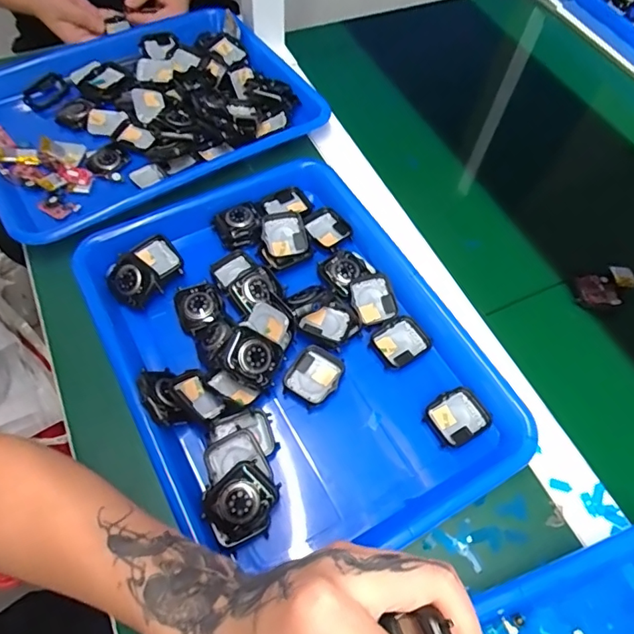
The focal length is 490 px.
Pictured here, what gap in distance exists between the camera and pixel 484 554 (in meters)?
0.34

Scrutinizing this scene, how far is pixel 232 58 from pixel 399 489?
50.6 cm

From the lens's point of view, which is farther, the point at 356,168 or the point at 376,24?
the point at 376,24

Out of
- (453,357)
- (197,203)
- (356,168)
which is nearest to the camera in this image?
(453,357)

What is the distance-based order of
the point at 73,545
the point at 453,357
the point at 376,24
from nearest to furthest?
the point at 73,545 → the point at 453,357 → the point at 376,24

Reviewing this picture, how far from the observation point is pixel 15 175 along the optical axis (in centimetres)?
47.1

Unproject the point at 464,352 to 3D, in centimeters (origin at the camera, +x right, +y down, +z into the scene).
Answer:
(11.9, 2.9, 39.7)

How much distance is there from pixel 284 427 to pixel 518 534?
180mm

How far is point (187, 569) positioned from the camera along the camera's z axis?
0.25 meters

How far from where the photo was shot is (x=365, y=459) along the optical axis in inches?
14.05

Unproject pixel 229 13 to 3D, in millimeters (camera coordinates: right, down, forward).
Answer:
(-105, -361, 585)

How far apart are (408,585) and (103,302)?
1.067 feet

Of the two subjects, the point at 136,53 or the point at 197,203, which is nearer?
the point at 197,203

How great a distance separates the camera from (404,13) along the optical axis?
0.69 meters

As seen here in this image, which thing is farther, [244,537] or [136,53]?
[136,53]

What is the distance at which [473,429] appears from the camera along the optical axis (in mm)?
369

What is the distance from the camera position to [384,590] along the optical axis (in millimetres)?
205

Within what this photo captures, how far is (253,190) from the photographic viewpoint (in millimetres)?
462

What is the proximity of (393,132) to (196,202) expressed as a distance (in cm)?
55.6

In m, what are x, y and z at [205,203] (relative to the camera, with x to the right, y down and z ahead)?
(-0.102, -0.104, 0.450)

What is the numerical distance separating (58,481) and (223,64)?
47.4 cm

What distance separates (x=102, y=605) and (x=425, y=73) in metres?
0.81

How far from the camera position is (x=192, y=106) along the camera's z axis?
0.52 metres
